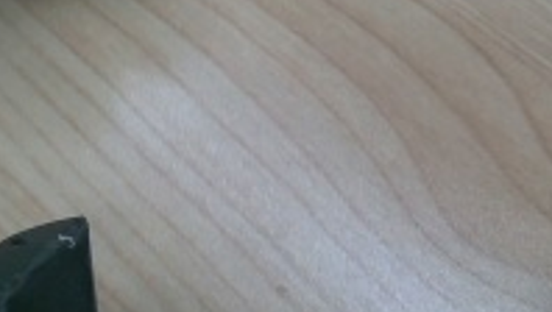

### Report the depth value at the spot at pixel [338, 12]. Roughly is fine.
13 cm

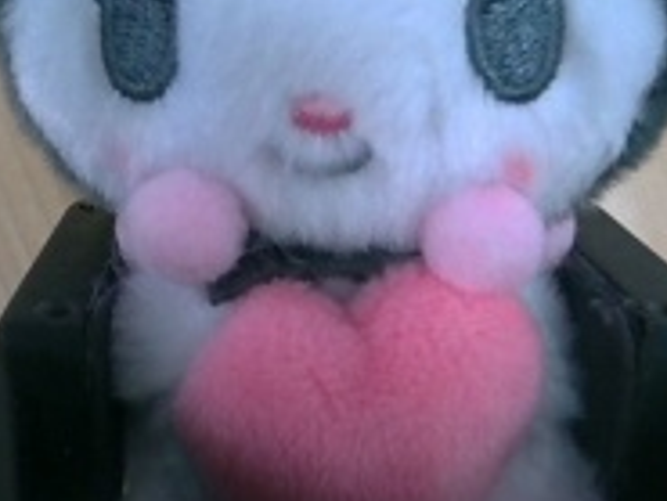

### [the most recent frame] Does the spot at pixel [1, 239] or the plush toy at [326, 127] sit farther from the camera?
The spot at pixel [1, 239]

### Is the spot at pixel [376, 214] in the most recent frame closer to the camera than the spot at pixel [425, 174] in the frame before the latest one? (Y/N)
Y

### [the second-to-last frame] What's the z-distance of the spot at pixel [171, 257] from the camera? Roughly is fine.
11 cm

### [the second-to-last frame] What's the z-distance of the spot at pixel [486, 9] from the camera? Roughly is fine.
13 cm

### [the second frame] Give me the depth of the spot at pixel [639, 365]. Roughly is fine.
8 cm

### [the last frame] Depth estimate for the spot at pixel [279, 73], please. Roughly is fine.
7 cm

